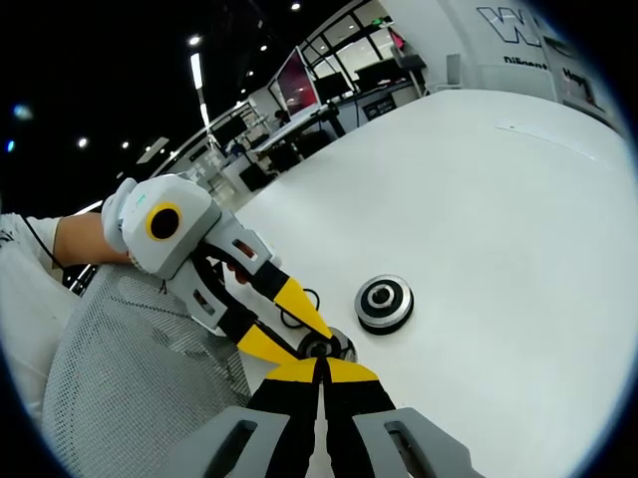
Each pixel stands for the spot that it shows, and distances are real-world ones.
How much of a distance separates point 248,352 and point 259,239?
8.1 cm

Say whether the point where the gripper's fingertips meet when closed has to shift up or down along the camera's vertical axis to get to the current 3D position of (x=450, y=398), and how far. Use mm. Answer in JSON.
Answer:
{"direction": "down", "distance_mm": 27}

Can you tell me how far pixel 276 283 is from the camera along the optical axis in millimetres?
140

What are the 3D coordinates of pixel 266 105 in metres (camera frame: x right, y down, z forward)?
(-1.223, -3.298, 3.732)

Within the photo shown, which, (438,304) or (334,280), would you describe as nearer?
(438,304)

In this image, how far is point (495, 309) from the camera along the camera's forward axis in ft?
0.349

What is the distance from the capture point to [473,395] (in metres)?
0.079

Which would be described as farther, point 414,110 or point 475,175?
point 414,110

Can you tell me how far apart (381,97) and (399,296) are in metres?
2.121

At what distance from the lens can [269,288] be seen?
0.139 m

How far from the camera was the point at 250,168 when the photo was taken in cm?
306.5

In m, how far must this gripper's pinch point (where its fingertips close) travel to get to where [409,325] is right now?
0.061

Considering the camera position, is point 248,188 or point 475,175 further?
point 248,188

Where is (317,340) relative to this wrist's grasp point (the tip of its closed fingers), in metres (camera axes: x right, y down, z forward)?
(-0.007, 0.001, 0.017)

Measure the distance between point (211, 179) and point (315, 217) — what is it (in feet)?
15.322

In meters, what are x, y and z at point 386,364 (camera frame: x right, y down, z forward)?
(0.044, 0.076, 0.125)

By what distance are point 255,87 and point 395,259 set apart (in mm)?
5140

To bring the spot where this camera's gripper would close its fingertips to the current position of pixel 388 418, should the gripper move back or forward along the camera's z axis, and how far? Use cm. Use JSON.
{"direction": "back", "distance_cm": 7.4}

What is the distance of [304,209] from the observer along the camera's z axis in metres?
0.341

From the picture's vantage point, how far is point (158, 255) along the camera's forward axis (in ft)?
0.360

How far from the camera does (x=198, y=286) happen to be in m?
0.135

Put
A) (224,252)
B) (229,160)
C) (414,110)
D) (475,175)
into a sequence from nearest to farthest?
(224,252), (475,175), (414,110), (229,160)

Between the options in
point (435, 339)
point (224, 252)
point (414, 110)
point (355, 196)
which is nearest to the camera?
point (435, 339)

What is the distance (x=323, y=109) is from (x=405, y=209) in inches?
19.80

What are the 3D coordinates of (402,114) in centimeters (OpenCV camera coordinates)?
(26.2, -45.3, 54.0)

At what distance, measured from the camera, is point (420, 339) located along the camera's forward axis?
0.125 metres

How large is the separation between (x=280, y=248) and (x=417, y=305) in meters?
0.202
